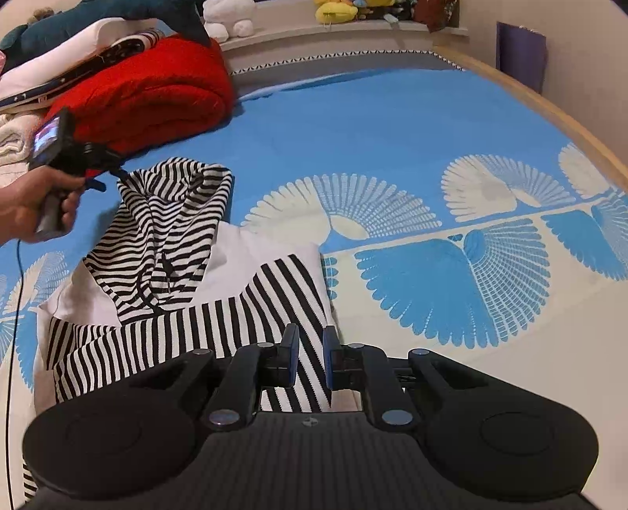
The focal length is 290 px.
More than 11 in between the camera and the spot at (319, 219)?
yes

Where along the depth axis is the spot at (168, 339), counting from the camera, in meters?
That's 0.285 m.

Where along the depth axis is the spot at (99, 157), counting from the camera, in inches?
Around 13.3 in.

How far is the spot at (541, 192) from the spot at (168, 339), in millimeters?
roughly 584 mm

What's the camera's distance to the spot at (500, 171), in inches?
It's about 16.3 in away.

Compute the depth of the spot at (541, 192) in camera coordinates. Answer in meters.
About 0.373 m from the camera.

